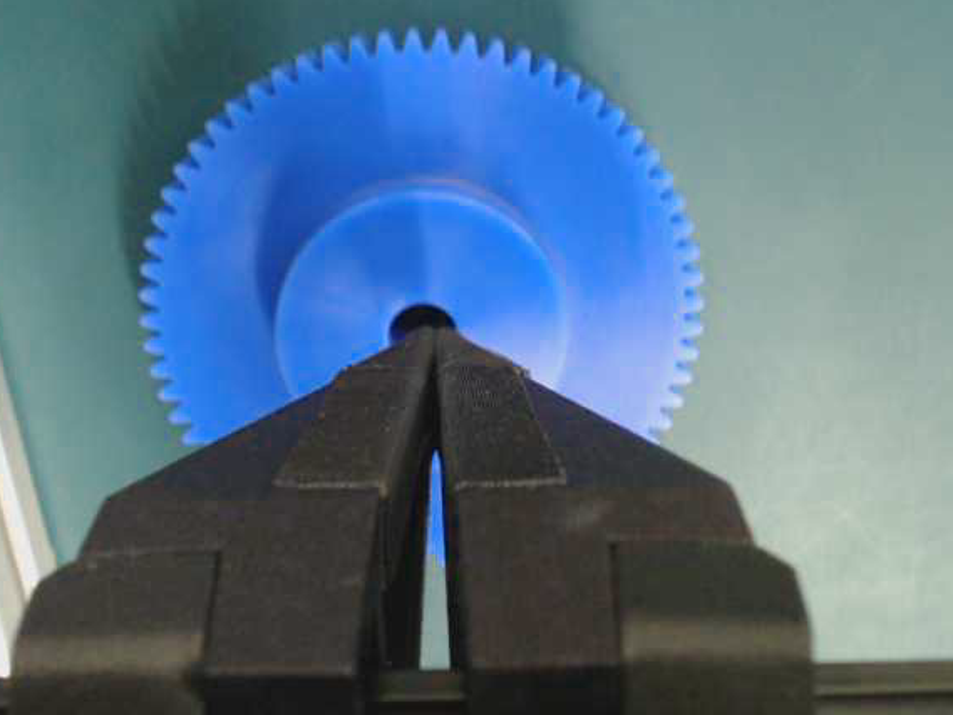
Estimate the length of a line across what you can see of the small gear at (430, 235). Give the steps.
Actual span ≈ 9.8 cm
Edge pixels: (147, 238), (688, 234)
Apparent span = sqrt((688 - 147)^2 + (238 - 234)^2) = 541 px
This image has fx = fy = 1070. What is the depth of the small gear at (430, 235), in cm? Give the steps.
Depth = focal length * actual span / apparent span = 1070 * 9.8 / 541 = 19.4 cm
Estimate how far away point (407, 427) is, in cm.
12.2
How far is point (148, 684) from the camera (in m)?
0.076
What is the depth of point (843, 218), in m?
0.208
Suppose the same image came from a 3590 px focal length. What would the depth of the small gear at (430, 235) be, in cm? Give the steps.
Depth = focal length * actual span / apparent span = 3590 * 9.8 / 541 = 65.0 cm
